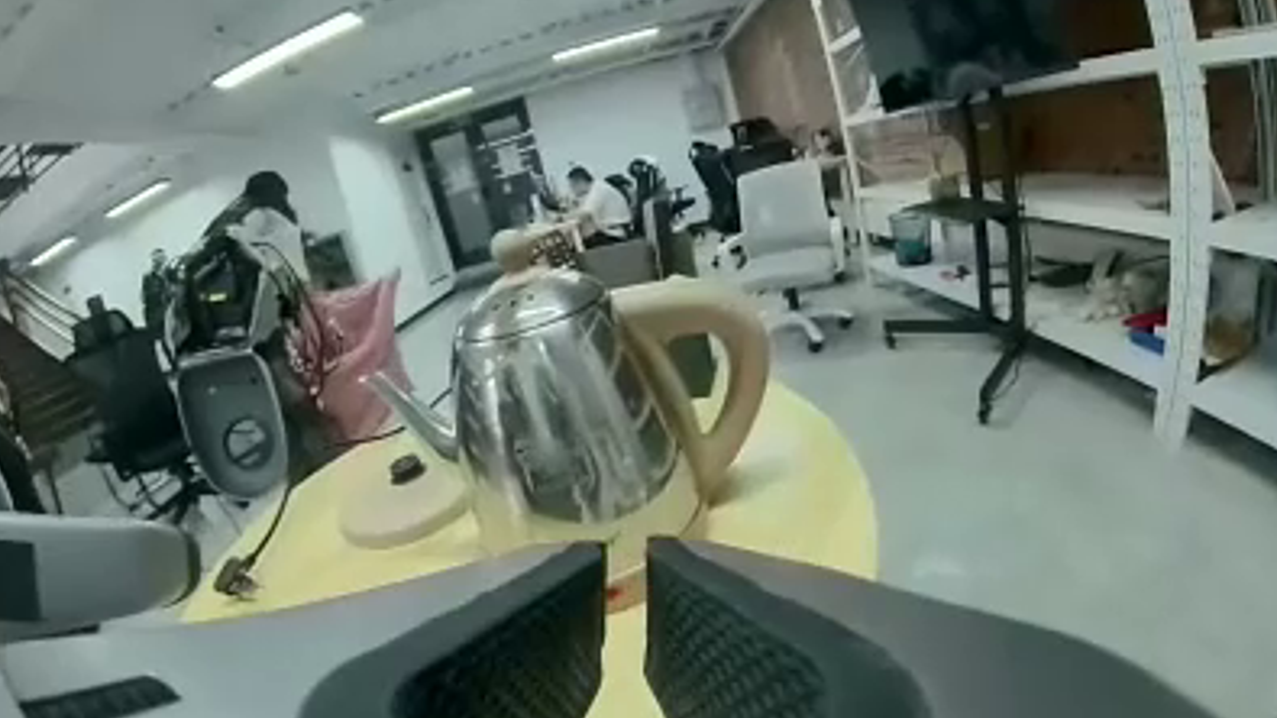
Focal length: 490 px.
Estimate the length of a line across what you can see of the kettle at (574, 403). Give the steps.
Actual size ≈ 19.5 cm
Opposite edges: (474, 509), (693, 279)
Size in pixels = √((693 - 474)² + (509 - 279)²) = 318 px
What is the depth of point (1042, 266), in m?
1.793
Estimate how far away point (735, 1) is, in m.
4.942
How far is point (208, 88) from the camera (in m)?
3.453
